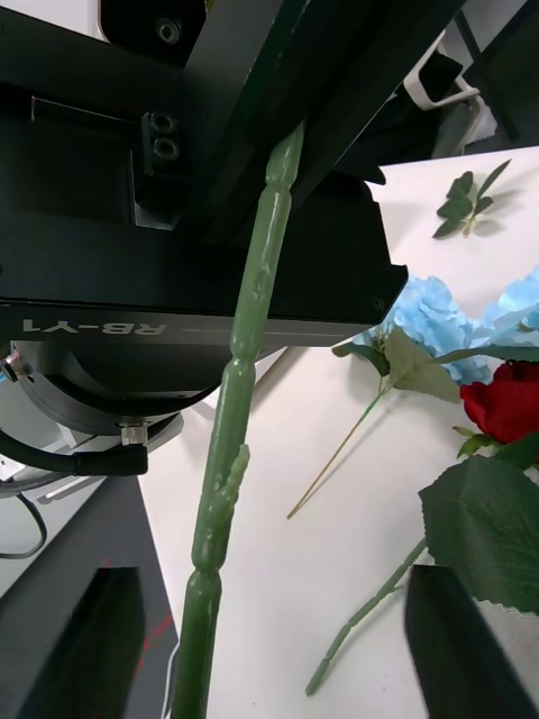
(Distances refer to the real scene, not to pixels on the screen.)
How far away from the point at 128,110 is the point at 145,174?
0.023 m

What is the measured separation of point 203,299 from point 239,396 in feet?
0.089

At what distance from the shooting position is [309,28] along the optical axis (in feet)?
0.208

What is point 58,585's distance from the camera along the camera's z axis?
2284 millimetres

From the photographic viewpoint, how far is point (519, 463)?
278 mm

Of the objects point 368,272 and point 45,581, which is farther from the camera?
point 45,581

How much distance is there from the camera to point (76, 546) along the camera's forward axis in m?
2.405

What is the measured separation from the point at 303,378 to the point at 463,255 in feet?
0.814

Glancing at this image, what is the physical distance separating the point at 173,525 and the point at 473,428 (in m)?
0.412

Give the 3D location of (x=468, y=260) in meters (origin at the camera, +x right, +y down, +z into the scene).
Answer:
(0.238, -0.117, 0.510)

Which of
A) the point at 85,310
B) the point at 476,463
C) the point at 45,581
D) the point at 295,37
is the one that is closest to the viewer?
the point at 295,37

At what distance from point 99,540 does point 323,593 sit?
87.12 inches

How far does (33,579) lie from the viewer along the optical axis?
2525mm

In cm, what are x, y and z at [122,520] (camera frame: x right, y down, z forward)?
(-71.7, 81.4, 224.0)

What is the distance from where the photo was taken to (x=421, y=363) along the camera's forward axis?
1.212ft

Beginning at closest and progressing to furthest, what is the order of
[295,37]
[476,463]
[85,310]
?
[295,37] < [85,310] < [476,463]

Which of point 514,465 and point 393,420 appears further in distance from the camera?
point 393,420

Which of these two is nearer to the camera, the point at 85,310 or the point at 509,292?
the point at 85,310

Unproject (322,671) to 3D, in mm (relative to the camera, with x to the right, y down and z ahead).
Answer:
(47, 244, 344)

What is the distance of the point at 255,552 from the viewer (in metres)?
0.471

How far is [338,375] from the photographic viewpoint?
55.0 centimetres

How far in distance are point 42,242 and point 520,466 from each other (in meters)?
0.297

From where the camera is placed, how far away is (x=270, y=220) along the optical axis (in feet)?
0.255
